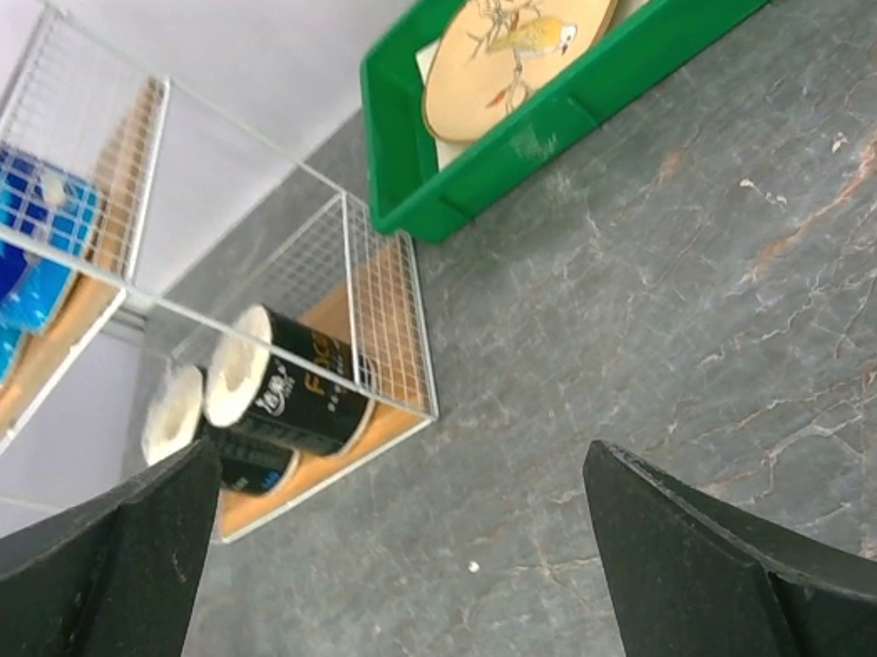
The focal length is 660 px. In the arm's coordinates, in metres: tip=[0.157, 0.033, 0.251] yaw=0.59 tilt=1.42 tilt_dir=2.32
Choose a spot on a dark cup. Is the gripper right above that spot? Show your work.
Dark cup: at (261, 395)
Where the gripper would land: (788, 582)
Gap right in the image: about -0.280 m
Gap up in the image: about 0.155 m
Image right, in the arm's axes = (cos(yaw), sin(yaw)) = (cos(0.59), sin(0.59)) = (0.831, 0.556)
Image up, in the arm's axes = (-sin(yaw), cos(yaw)) = (-0.556, 0.831)
Move = gap right * image right + gap up * image up = -0.280 * (0.831, 0.556) + 0.155 * (-0.556, 0.831) = (-0.319, -0.027) m
Target = tip + move = (0.157, 0.033) + (-0.319, -0.027) = (-0.162, 0.006) m
Length of the move = sqrt((-0.319)^2 + (-0.027)^2) = 0.320 m
Lined up (within 0.02 m)? 0.320 >= 0.02, so no
